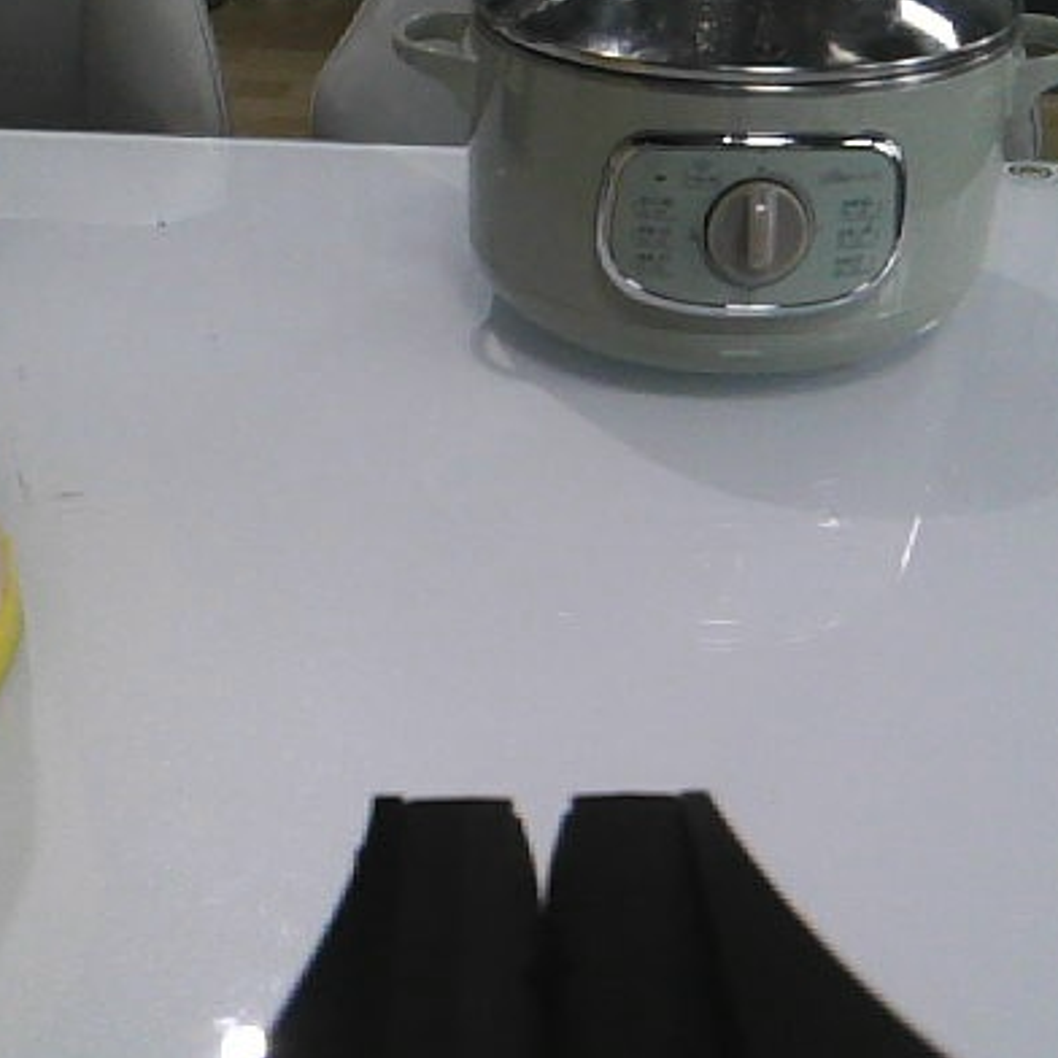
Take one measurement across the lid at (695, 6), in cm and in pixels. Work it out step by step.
Real span ≈ 22.8 cm
Endpoints: (478, 1), (1015, 15)
Apparent span = √((1015 - 478)² + (15 - 1)²) = 537 px
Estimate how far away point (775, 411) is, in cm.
57.5
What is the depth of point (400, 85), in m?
0.90
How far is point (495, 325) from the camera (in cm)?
64.0
